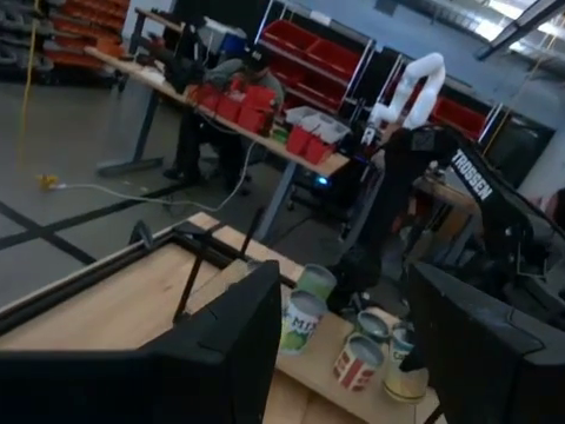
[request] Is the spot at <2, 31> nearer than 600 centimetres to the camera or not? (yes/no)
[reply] Yes
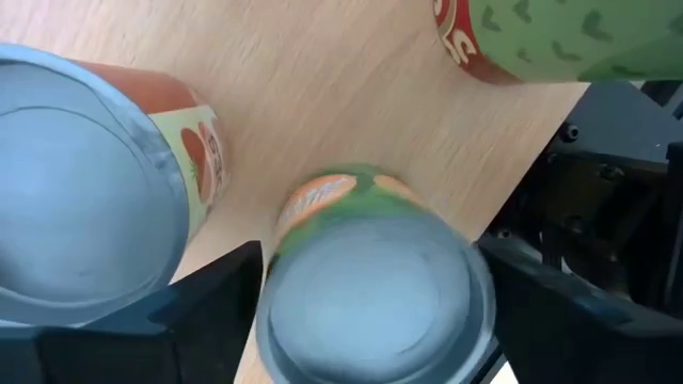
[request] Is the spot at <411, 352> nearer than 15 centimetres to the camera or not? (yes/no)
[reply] Yes
